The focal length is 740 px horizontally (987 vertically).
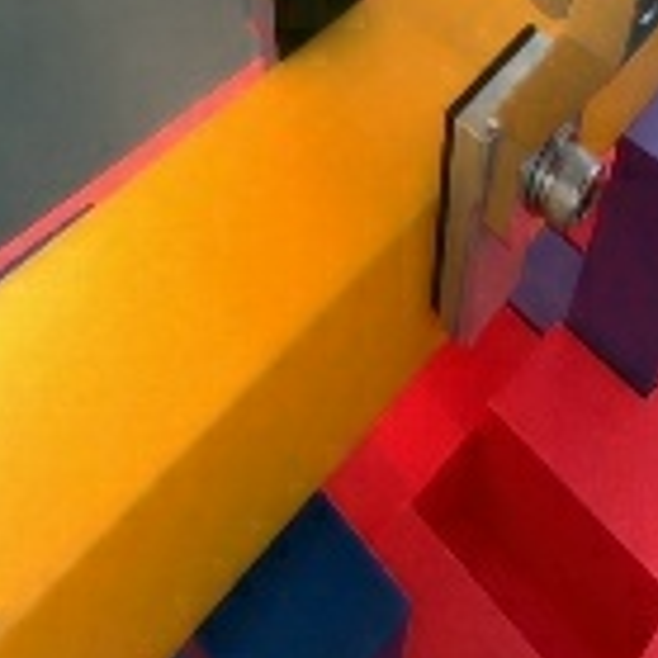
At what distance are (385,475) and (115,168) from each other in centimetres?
12.2

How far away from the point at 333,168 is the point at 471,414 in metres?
0.12

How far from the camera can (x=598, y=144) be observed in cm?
17.2

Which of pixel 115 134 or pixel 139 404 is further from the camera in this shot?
pixel 115 134

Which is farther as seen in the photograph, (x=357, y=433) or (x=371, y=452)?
(x=371, y=452)

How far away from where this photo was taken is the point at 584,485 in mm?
197

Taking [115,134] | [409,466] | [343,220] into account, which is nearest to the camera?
[343,220]

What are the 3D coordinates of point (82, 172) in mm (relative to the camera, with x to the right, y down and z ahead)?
(-108, -51, 329)

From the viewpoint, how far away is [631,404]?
209 millimetres

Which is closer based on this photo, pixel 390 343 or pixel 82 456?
pixel 82 456

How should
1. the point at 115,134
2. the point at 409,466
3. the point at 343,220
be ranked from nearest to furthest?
the point at 343,220
the point at 409,466
the point at 115,134

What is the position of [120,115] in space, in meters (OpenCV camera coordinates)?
(-0.096, -0.074, 0.347)

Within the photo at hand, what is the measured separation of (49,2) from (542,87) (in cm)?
34.6

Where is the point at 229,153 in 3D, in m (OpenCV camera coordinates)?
(-0.016, -0.021, 0.120)

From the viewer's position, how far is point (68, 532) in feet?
0.28

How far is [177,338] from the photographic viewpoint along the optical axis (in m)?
0.10

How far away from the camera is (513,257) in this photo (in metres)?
0.13

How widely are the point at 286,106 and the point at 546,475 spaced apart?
0.387 feet

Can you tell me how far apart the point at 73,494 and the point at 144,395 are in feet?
0.04

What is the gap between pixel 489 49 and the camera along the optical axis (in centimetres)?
13.4

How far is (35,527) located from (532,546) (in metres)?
0.17

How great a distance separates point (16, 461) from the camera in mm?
91

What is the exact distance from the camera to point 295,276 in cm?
10.6
